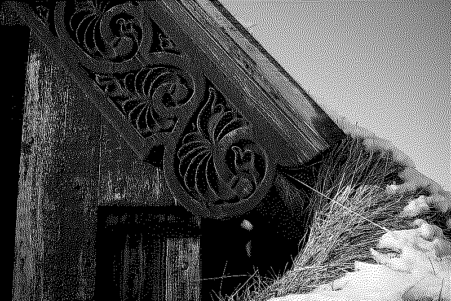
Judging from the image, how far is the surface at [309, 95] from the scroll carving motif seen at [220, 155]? ~0.38 meters
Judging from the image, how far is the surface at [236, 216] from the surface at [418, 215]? ~0.62 meters
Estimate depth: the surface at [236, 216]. ~1.95 meters
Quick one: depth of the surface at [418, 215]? ~1.95 meters
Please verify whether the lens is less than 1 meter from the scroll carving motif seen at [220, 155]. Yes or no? no
